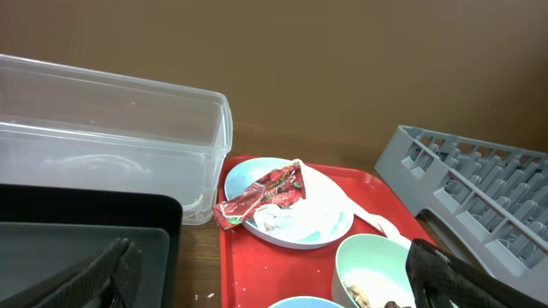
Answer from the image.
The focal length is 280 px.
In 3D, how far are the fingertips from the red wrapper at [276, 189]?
I'd put it at 259 millimeters.

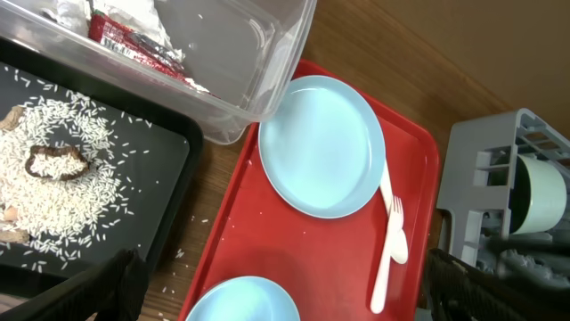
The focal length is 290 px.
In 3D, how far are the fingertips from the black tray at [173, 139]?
I'd put it at 259 millimeters.

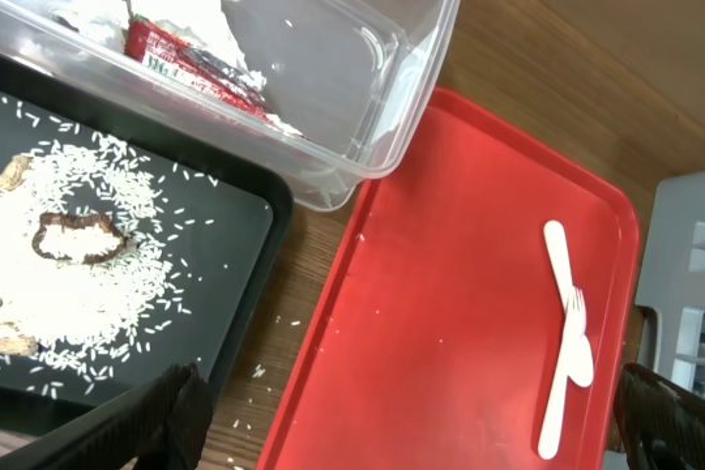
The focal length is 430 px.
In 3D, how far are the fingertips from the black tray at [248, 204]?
I'd put it at 258 millimeters.

